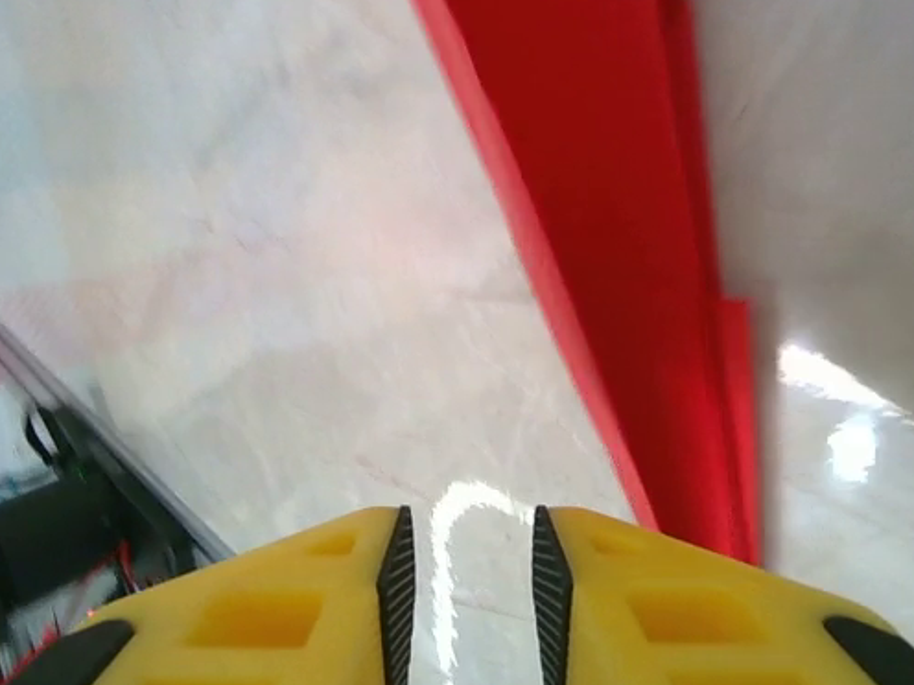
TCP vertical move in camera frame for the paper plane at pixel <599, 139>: up
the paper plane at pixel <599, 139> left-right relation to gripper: right
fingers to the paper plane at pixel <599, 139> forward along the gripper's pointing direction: 0.049 m
